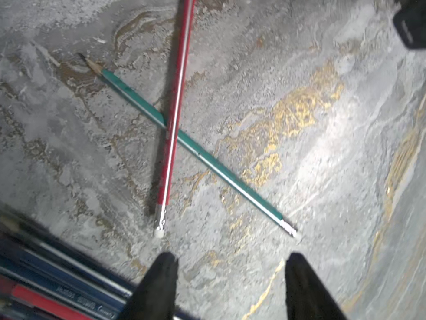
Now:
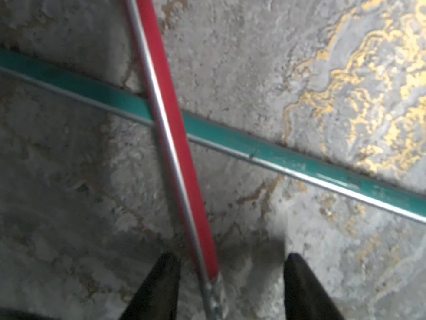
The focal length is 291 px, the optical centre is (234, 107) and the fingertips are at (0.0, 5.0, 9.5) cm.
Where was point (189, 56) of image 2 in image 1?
[186, 104]
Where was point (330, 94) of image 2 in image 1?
[237, 141]
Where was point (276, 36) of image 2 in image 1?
[222, 110]
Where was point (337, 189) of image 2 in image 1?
[232, 183]
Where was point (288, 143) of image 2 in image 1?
[214, 156]
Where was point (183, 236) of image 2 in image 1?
[150, 189]
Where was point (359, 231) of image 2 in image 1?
[234, 212]
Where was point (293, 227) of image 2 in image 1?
[205, 201]
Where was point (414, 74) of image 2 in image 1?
[270, 144]
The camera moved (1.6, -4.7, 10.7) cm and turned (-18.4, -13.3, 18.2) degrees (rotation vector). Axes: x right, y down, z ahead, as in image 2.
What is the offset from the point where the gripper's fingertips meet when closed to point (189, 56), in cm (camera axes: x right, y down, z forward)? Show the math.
Same point in image 1: (186, 104)
Lens distortion: small
Corrected for the turn = (186, 104) rotated by (18.4, 13.3, -18.2) degrees = (239, 14)
Disparity in x = 239 - 189 = 50 px
Pixels from centre = 239 - 234 = 5 px
Depth = (focal length × move right - pixels from centre × move ahead) / disparity = (291 × 1.6 - 5 × 10.7) / 50 = (465.6 - 53.5) / 50 = 412.1 / 50 = 8.2 cm
Right of the camera = (x - centre x) × depth / focal length = (189 - 234) × 8.2 / 291 = -1.3 cm
Down from the camera = (y - centre y) × depth / focal length = (56 - 107) × 8.2 / 291 = -1.4 cm
From the fingertips = (right, down, depth) - fingertips = (-1.3, -1.4, 8.2) - (0.0, 5.0, 9.5) = (-1.3, -6.4, -1.3) cm
Between the fingers? no
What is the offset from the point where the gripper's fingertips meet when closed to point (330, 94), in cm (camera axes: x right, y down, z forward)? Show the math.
Same point in image 1: (237, 141)
Lens distortion: small, but non-square pixels can throw off triangulation
Estimated depth ≈ 8.4 cm
Right of the camera = (x - centre x) × depth / focal length = (330 - 234) × 8.4 / 291 = 2.8 cm
Down from the camera = (y - centre y) × depth / focal length = (94 - 107) × 8.4 / 291 = -0.4 cm
From the fingertips = (right, down, depth) - fingertips = (2.8, -0.4, 8.4) - (0.0, 5.0, 9.5) = (2.8, -5.4, -1.1) cm
Between the fingers? no
